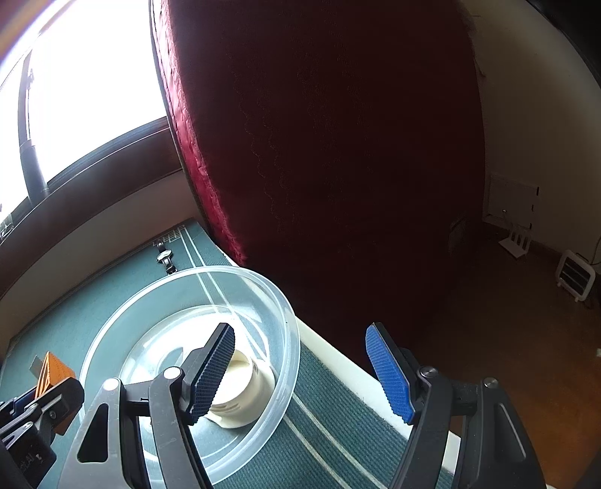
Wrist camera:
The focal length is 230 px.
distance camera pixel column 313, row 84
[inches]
11.1 inches
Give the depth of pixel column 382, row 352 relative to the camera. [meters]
0.094 meters
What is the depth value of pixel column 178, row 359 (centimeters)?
17.8 centimeters
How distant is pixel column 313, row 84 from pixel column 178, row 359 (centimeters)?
40.7 centimeters
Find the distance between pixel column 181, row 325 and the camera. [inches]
8.7 inches
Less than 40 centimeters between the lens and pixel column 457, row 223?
No
